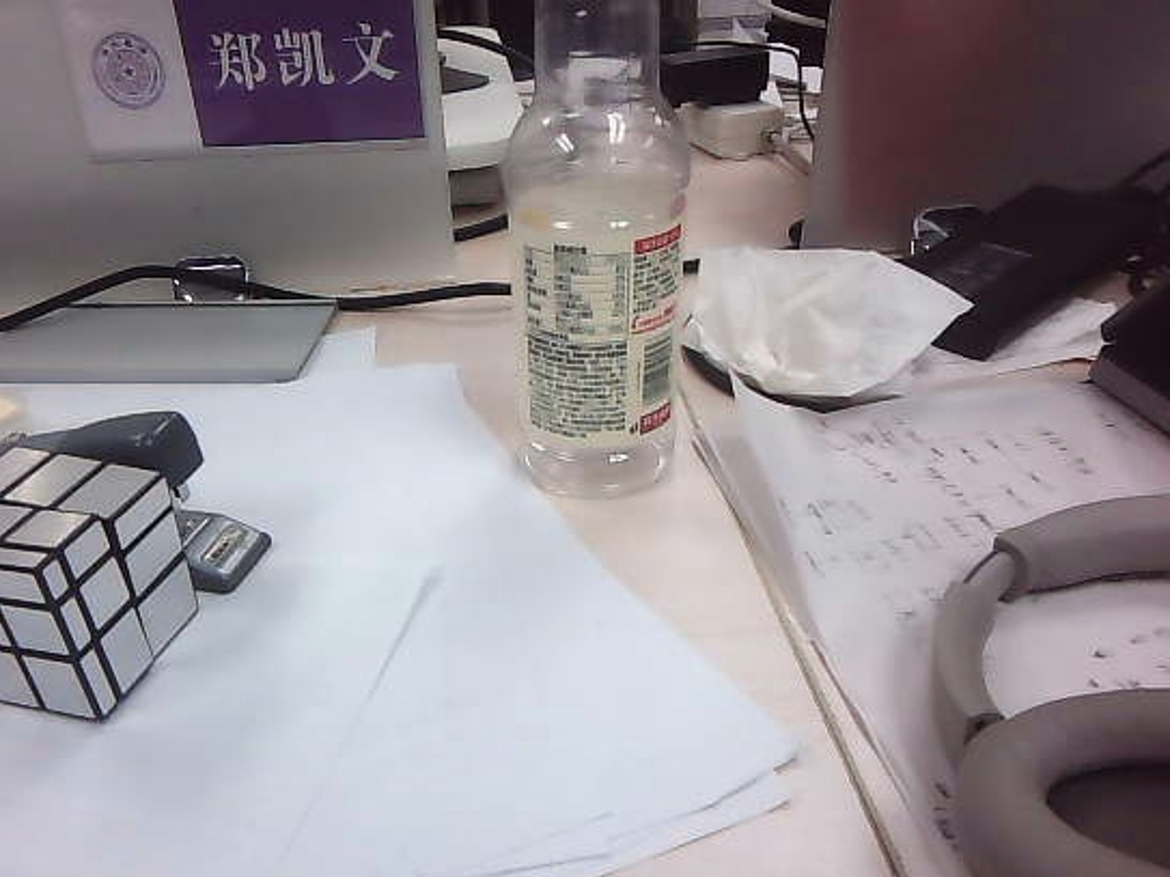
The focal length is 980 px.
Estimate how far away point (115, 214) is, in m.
0.557
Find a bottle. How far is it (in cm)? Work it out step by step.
Position in the image: (597, 162)
Endpoints: (516, 247), (679, 247)
Apparent size = 679 - 516 = 163 px
Real size ≈ 5.7 cm
Depth = focal length * real size / apparent size = 980 * 5.7 / 163 = 34.3 cm
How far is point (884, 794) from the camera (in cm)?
26.4
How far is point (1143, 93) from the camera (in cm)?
53.8
